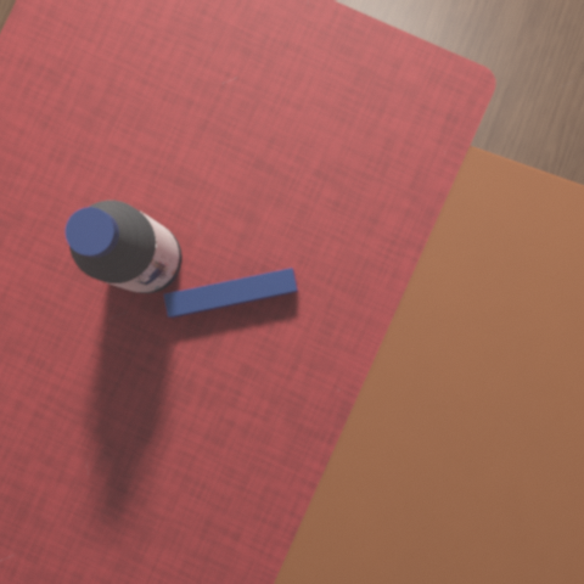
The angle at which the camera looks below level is 84°.
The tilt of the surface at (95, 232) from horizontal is 0°.
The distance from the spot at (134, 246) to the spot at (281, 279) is 13.4 cm.
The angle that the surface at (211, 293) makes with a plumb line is 90°.
